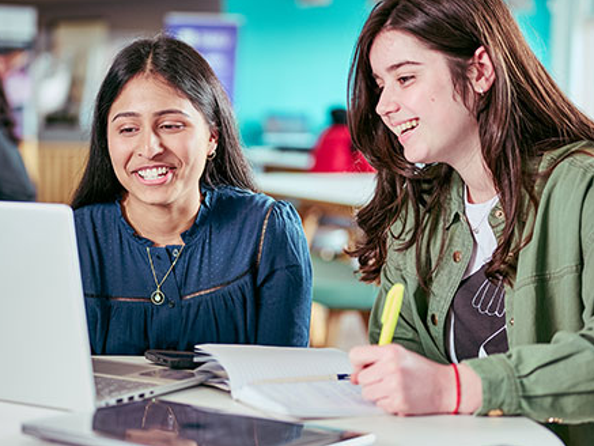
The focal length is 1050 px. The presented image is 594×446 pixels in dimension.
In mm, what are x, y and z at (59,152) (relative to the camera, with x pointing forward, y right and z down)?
(12779, -2916, -860)

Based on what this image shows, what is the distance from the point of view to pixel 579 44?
12.7 metres

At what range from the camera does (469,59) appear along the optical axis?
5.19ft

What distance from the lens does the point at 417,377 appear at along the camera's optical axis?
4.24 feet

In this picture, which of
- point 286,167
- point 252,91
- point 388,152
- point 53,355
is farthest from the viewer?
point 252,91

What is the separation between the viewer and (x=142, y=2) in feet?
41.7

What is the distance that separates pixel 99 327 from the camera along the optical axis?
1915 millimetres

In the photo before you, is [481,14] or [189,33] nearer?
[481,14]

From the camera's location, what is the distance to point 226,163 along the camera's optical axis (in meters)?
2.10

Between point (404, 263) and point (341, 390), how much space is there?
0.43m

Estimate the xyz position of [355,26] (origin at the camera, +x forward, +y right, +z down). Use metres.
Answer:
(13.52, 0.74, -2.50)

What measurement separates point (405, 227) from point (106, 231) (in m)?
0.57

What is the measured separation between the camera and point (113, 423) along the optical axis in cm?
117

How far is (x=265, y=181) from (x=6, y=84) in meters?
6.13

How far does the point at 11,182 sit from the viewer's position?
5013 mm

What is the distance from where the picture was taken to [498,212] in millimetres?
1636

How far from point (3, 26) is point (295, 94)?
4.15 metres

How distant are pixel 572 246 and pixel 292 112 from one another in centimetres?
1219

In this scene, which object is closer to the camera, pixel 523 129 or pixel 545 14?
pixel 523 129

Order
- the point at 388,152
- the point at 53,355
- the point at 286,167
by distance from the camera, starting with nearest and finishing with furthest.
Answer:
the point at 53,355, the point at 388,152, the point at 286,167

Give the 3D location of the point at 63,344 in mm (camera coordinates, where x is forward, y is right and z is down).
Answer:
(1199, -270, 140)

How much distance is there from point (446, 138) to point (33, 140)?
1136cm

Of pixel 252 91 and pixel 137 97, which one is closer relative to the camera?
pixel 137 97
